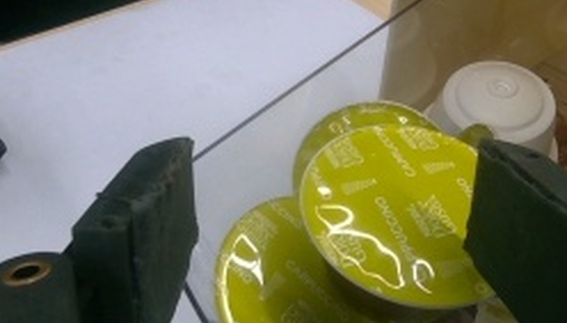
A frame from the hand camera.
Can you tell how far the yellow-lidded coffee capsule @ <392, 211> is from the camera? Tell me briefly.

About 11.5 cm.

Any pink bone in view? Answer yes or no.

no

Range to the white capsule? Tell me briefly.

The depth is 16.6 cm.

